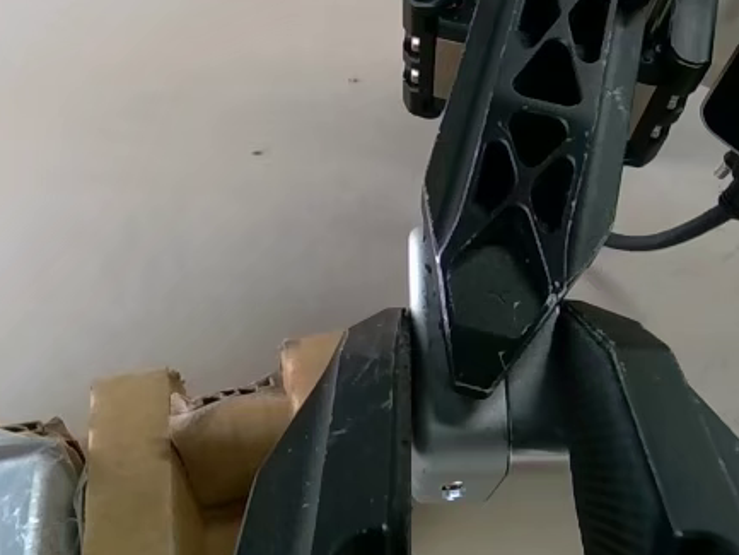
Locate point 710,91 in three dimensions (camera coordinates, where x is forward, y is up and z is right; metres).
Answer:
(0.143, 0.041, 0.075)

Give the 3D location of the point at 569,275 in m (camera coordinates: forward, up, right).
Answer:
(0.085, 0.000, 0.026)

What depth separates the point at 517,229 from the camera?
8.8cm

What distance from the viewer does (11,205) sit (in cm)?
24.4

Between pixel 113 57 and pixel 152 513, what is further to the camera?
pixel 113 57

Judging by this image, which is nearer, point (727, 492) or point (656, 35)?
point (727, 492)

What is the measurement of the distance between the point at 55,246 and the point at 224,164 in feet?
0.22

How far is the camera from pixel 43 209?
24.4 centimetres

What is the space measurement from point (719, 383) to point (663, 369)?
14.8 cm

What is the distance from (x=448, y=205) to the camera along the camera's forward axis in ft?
0.29

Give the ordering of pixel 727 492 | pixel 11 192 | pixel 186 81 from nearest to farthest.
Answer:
1. pixel 727 492
2. pixel 11 192
3. pixel 186 81

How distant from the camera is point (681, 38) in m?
0.12

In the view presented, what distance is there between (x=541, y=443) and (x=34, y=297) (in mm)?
182

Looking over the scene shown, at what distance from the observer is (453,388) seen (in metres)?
0.09

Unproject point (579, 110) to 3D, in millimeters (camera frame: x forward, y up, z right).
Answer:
(93, 23, 29)

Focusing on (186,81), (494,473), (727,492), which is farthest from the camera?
(186,81)

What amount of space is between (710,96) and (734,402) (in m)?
0.10

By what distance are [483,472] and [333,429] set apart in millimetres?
28

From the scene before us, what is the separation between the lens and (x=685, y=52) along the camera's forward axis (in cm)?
11.5

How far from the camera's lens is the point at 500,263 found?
87 mm

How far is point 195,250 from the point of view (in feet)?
0.76

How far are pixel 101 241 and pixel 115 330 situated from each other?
4.0 cm

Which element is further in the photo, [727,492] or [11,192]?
[11,192]
